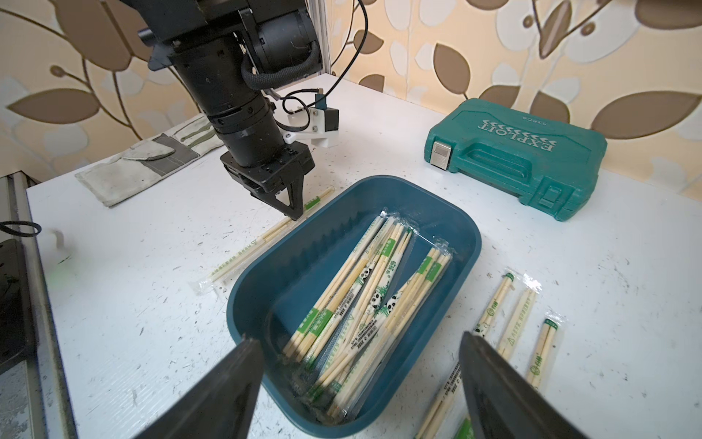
1. Where does the smooth plastic tray at pixel column 281, row 284 sit, left or right, with respect to the gripper?
left
2. The green tool case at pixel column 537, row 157 closer than 20 centimetres to the fingertips? Yes or no?
no
3. What is the projected distance from the fingertips to the smooth plastic tray at pixel column 281, row 284 along the approach direction? Write numbers in words.
sixteen centimetres
